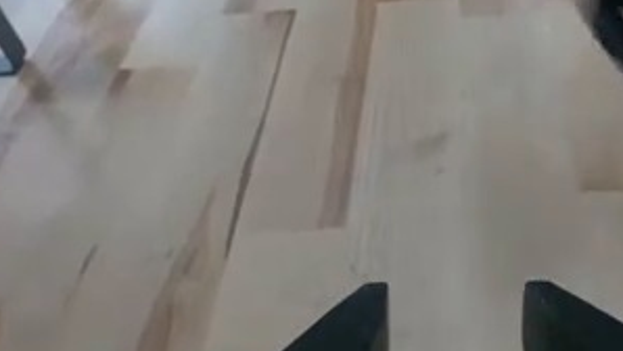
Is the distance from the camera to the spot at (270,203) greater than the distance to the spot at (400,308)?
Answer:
Yes.
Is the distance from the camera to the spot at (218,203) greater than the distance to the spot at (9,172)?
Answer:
No.
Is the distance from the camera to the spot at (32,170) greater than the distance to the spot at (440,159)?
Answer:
Yes.
